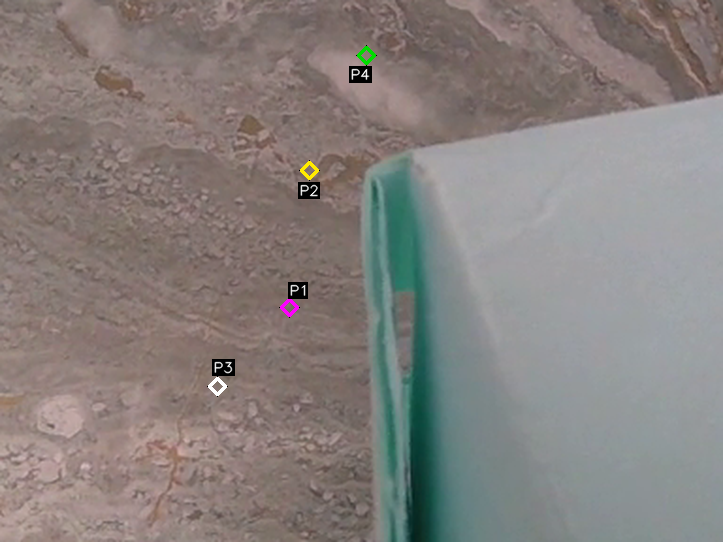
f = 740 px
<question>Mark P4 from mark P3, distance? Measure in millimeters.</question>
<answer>97</answer>
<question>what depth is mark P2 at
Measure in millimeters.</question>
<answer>199</answer>
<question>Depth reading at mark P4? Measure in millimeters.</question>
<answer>206</answer>
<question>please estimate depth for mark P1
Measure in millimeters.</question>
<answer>192</answer>
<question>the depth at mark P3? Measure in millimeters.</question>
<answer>186</answer>
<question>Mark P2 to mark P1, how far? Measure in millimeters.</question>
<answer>37</answer>
